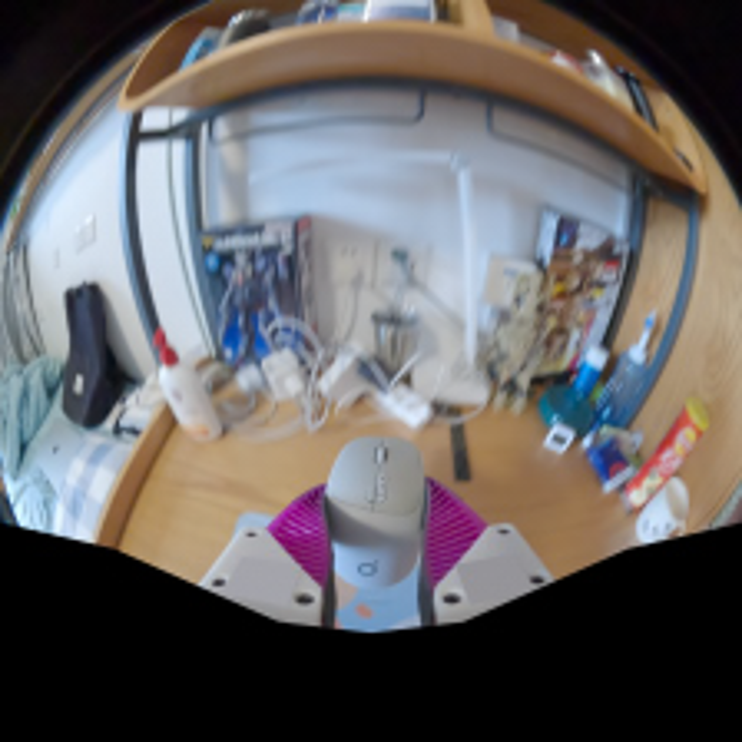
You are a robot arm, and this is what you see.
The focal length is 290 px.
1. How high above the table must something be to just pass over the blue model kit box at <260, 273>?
Its top is 29.3 centimetres up.
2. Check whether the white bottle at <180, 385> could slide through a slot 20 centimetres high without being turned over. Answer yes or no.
Yes
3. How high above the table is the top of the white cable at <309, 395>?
Its top is 6.1 centimetres up.
